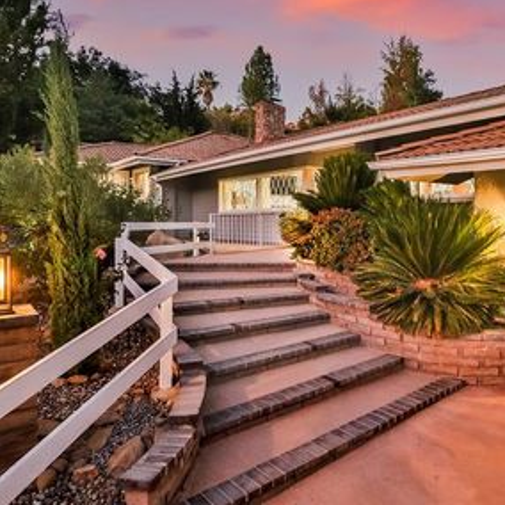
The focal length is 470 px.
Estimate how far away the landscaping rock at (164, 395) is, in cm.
416.8
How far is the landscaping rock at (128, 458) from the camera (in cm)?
335.2
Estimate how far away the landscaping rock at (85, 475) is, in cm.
324.7
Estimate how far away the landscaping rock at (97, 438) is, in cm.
373.4
